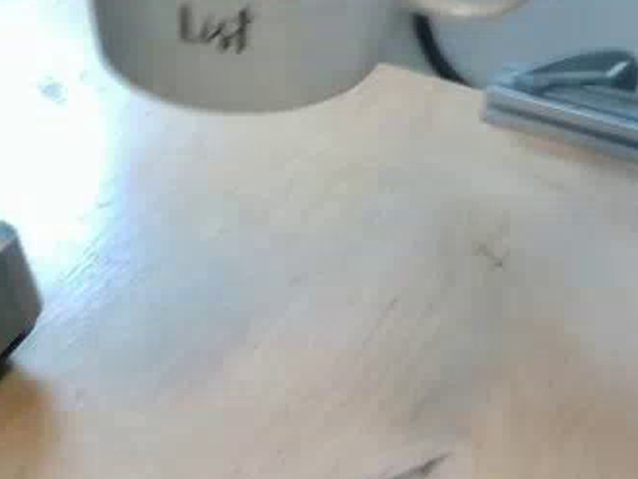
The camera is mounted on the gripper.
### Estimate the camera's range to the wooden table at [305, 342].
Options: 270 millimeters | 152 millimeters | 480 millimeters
480 millimeters

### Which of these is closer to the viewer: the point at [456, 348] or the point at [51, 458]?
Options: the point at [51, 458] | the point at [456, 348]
the point at [51, 458]

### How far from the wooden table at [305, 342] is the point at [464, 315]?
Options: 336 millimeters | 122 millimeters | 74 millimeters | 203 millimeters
74 millimeters

